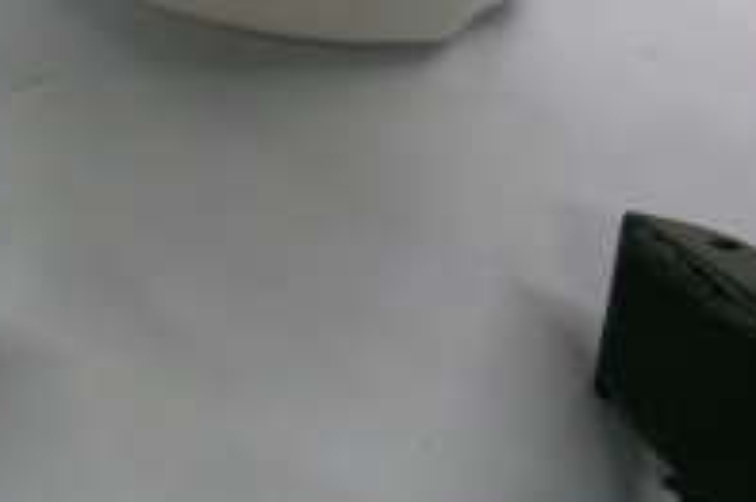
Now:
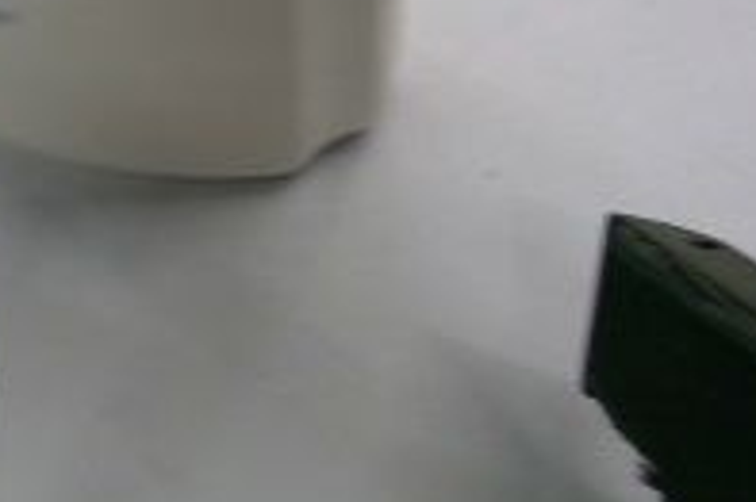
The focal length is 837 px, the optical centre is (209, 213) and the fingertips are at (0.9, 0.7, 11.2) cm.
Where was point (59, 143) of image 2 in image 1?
out of view
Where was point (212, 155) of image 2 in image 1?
[364, 11]
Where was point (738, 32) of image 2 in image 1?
out of view
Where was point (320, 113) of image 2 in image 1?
out of view
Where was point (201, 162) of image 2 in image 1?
[348, 21]
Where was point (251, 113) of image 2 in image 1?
out of view
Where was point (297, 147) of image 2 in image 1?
[458, 7]
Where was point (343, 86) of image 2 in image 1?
out of view
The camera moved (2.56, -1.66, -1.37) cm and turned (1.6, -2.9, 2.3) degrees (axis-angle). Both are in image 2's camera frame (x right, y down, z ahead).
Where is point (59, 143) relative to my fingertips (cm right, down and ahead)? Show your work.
In image 1: out of view, so can't triangulate
Estimated depth: about 13.4 cm
Right of the camera = (x - centre x) * depth / focal length = (59 - 209) * 13.4 / 837 = -2.4 cm
Down from the camera = (y - centre y) * depth / focal length = (143 - 213) * 13.4 / 837 = -1.1 cm
Offset = (right, down, depth) - fingertips = (-2.4, -1.1, 13.4) - (0.9, 0.7, 11.2) = (-3.3, -1.8, 2.2) cm
Between the fingers? no
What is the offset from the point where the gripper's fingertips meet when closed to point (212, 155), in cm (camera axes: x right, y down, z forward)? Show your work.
In image 1: (364, 11)
Lens distortion: small
With the camera's turn undone = (364, 11) rotated by (-1.6, 2.9, -2.3) degrees = (399, 27)
Parallax in x = 399 - 212 = 187 px
Pixels from centre = 399 - 209 = 190 px
Depth = (focal length * move right - pixels from centre * move ahead) / parallax = (837 * 2.56 - 190 * (-1.37)) / 187 = (2142.72 - (-260.3)) / 187 = 2403.02 / 187 = 12.9 cm
Right of the camera = (x - centre x) * depth / focal length = (212 - 209) * 12.9 / 837 = 0.0 cm
Down from the camera = (y - centre y) * depth / focal length = (155 - 213) * 12.9 / 837 = -0.9 cm
Offset = (right, down, depth) - fingertips = (0.0, -0.9, 12.9) - (0.9, 0.7, 11.2) = (-0.9, -1.6, 1.7) cm
Between the fingers? no
